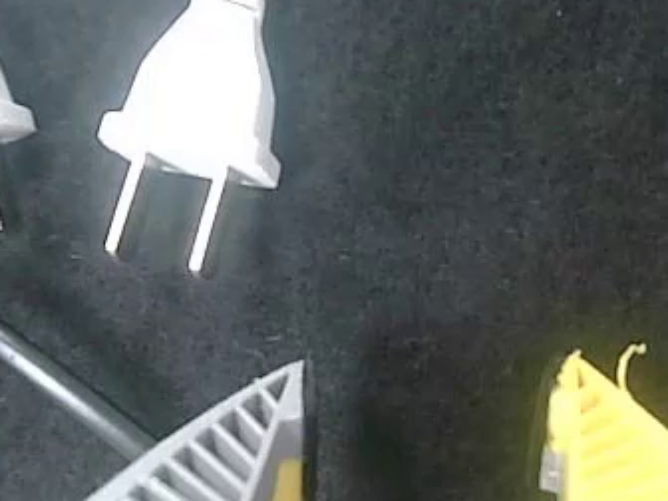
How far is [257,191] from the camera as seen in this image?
0.449 feet

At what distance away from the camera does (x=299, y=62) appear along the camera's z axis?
13.6 cm

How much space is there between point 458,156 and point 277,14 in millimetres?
35

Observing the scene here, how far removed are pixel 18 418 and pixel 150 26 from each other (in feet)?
0.210

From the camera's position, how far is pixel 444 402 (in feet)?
0.425

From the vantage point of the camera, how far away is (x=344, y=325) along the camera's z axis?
13.3cm

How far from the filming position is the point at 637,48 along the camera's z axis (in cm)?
12.4

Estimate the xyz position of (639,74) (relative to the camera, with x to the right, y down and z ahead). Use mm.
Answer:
(43, -25, 124)

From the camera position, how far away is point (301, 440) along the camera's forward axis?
11.1cm

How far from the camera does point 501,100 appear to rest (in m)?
0.128

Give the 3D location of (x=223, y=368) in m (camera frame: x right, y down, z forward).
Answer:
(-0.017, 0.018, 0.138)

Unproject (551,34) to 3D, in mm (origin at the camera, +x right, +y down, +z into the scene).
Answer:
(31, -31, 127)

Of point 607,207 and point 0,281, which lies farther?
point 0,281

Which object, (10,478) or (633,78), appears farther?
(10,478)

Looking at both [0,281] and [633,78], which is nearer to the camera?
[633,78]

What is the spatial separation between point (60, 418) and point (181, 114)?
5.2 centimetres

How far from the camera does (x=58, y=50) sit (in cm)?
14.5

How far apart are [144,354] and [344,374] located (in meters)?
0.031

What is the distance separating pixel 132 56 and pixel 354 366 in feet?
0.192

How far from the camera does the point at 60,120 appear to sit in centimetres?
14.4

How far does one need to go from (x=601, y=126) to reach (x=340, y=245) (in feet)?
0.135
